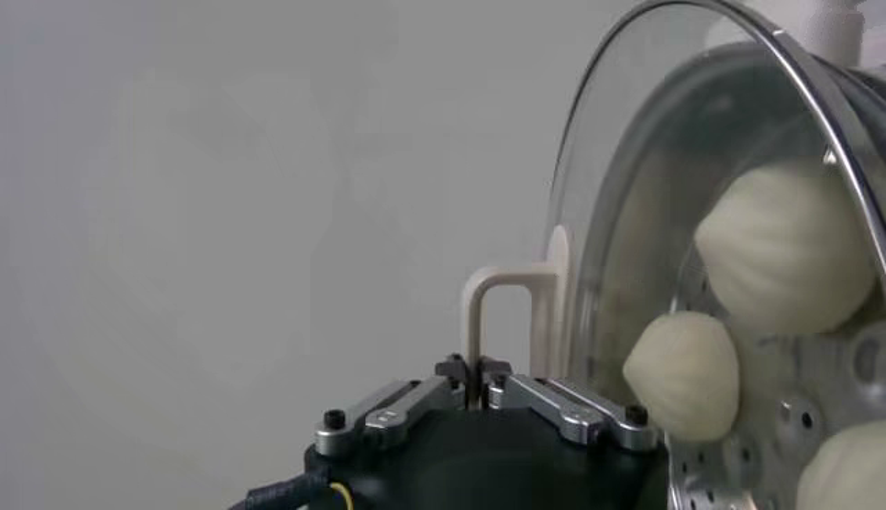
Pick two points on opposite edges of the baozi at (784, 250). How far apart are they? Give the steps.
True size ~ 7.3 cm
Edges: (755, 170), (814, 333)
Apparent size = sqrt((814 - 755)**2 + (333 - 170)**2) = 173 px
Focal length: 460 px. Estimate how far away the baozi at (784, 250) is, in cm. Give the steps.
Distance = focal length * true size / apparent size = 460 * 7.3 / 173 = 19.4 cm
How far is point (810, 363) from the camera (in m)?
0.203
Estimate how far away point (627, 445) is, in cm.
12.8
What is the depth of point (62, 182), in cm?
55.9
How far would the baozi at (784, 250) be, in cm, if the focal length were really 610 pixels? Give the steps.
Distance = focal length * true size / apparent size = 610 * 7.3 / 173 = 25.7 cm
